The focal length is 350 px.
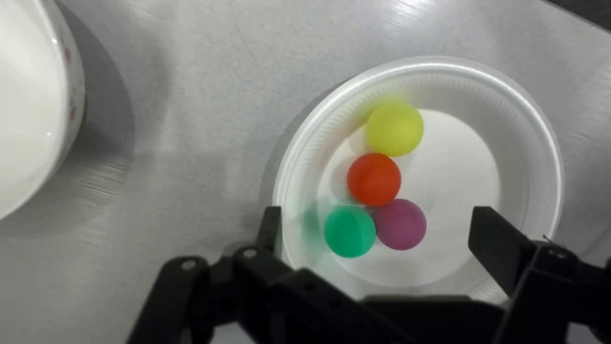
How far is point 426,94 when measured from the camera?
0.26 m

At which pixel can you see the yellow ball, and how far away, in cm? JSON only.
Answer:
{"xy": [396, 126], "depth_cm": 24.2}

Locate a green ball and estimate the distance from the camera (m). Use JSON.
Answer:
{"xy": [348, 232], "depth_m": 0.257}

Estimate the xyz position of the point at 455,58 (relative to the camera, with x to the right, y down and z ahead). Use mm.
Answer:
(101, -79, 240)

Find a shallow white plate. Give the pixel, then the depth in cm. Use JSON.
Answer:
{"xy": [512, 134], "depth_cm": 26.6}

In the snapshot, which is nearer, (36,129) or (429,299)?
(429,299)

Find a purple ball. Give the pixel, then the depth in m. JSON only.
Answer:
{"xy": [403, 224], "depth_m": 0.257}

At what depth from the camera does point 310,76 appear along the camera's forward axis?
26.0 cm

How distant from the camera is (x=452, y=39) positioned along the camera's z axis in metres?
0.26

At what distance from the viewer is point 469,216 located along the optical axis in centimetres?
29.8

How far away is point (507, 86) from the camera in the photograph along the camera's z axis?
9.68 inches

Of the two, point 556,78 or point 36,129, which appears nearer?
point 36,129

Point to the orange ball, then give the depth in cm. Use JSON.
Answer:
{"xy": [374, 180], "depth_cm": 25.1}

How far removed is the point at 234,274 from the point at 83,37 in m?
0.22

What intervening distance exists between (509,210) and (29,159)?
0.36m

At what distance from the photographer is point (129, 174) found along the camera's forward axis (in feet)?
0.88

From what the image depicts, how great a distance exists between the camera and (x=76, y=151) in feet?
0.85

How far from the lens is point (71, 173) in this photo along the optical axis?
264mm

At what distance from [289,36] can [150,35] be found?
0.317 ft

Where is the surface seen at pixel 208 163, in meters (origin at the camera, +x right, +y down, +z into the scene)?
(-0.076, -0.008, 0.272)

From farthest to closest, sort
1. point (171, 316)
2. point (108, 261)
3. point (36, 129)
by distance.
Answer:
point (108, 261)
point (36, 129)
point (171, 316)

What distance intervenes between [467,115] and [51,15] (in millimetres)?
269
